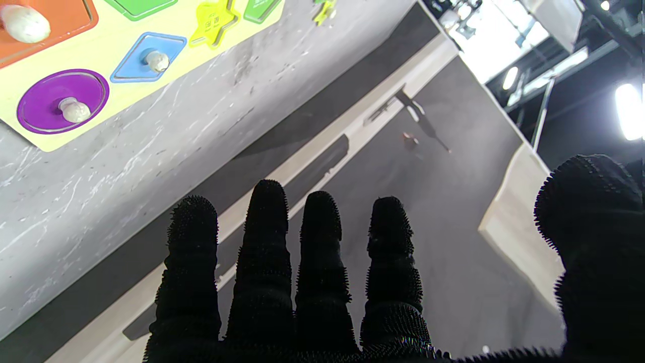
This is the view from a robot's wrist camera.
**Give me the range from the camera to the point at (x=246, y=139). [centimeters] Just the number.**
54.1

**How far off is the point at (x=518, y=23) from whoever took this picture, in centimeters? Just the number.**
329.8

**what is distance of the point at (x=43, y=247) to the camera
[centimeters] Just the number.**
26.7

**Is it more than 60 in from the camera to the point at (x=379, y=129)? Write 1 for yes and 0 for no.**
0

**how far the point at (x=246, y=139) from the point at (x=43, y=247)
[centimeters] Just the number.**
33.9

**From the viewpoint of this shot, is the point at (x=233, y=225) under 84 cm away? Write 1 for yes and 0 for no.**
1

